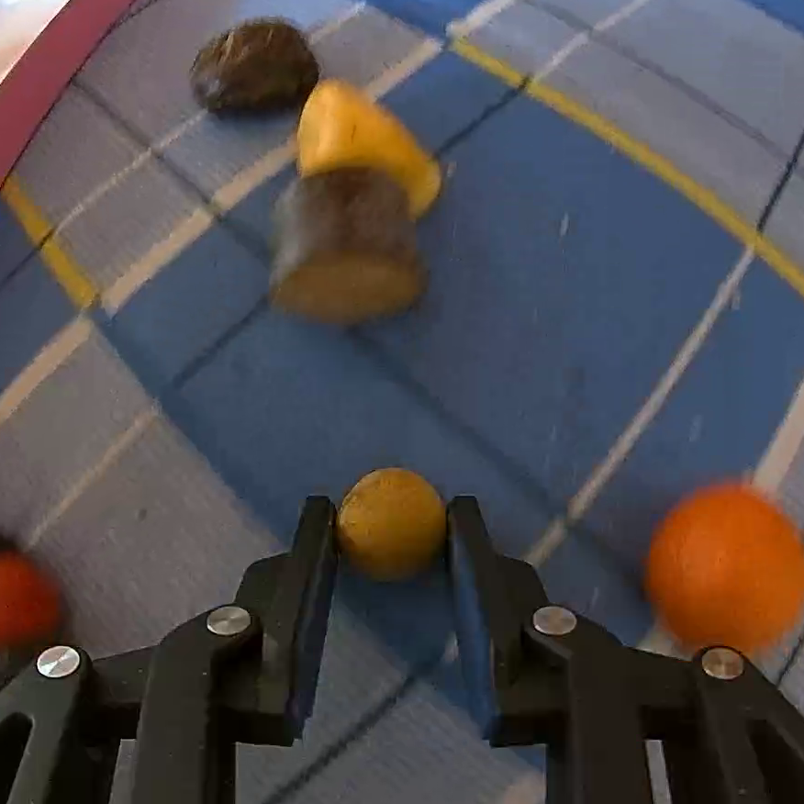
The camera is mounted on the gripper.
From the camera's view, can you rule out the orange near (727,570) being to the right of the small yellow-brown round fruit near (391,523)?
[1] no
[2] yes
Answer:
[1]
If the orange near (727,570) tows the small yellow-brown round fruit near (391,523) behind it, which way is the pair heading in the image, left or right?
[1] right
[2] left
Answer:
[1]
